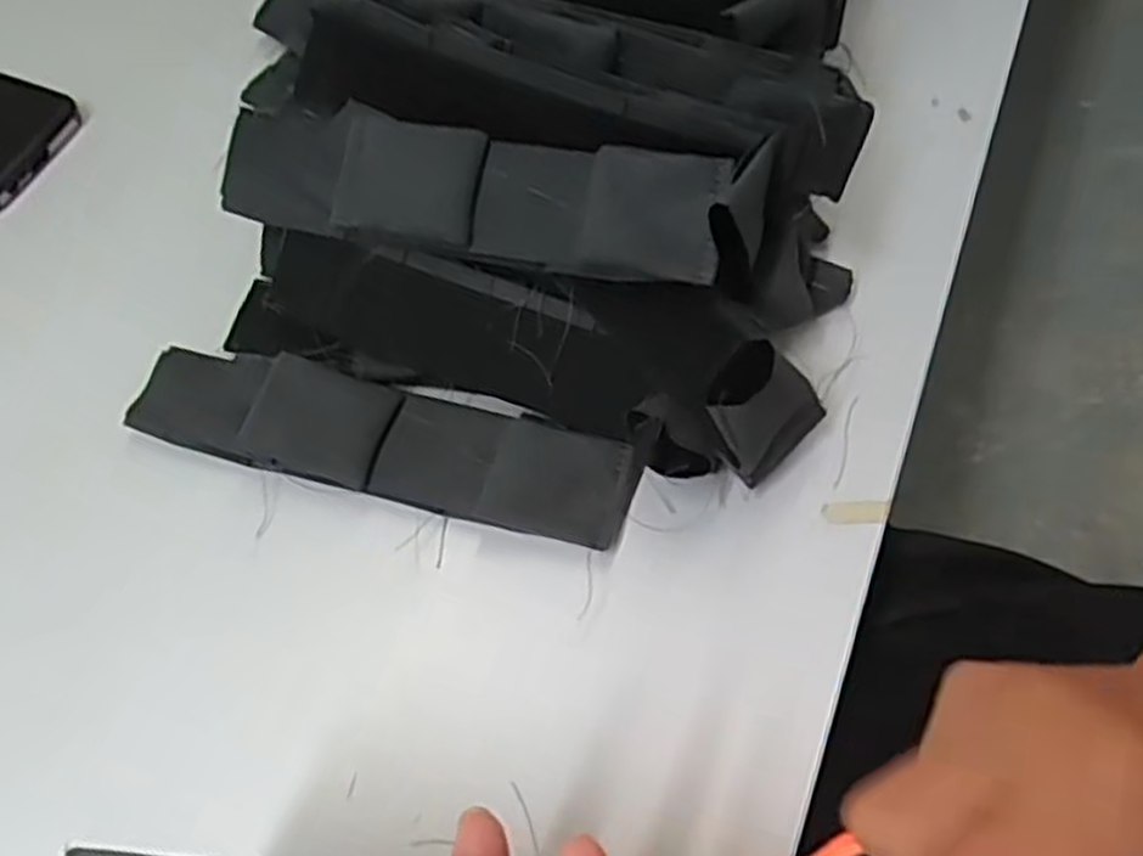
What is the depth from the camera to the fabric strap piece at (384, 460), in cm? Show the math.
Edges: (147, 384), (632, 498)
Physical size across the view: about 20.2 cm
Apparent size = sqrt((632 - 147)^2 + (498 - 384)^2) = 498 px
Focal length: about 940 px
Depth = focal length * physical size / apparent size = 940 * 20.2 / 498 = 38.1 cm
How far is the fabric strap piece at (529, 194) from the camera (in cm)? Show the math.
Edges: (226, 166), (764, 221)
Physical size across the view: about 20.6 cm
Apparent size = sqrt((764 - 226)^2 + (221 - 166)^2) = 541 px
Depth = focal length * physical size / apparent size = 940 * 20.6 / 541 = 35.8 cm
